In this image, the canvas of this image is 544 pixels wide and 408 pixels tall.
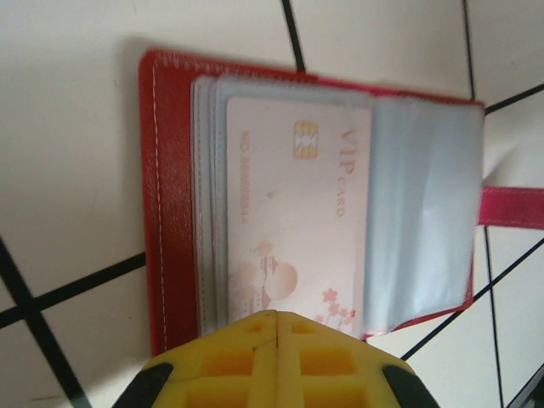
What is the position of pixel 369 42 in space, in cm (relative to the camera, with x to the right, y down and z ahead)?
(3.8, -6.3, 12.9)

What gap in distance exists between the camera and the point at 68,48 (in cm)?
8.2

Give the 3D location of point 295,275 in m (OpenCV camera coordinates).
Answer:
(0.008, 0.024, 0.113)

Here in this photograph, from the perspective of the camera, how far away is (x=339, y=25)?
121 millimetres

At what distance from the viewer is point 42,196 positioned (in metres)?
0.083

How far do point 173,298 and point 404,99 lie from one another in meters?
0.115

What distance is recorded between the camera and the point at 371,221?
13.0 centimetres

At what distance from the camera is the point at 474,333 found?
195 mm

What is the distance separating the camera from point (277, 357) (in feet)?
0.219

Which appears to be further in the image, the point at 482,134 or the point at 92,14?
the point at 482,134

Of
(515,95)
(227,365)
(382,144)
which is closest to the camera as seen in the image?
(227,365)

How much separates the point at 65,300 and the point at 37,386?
0.023m

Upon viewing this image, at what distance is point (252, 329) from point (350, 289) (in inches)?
2.25

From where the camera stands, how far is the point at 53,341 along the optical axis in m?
0.088

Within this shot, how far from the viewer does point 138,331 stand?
0.324 ft

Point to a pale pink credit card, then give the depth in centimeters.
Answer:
(297, 212), 11.0 centimeters

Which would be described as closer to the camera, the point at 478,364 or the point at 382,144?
the point at 382,144
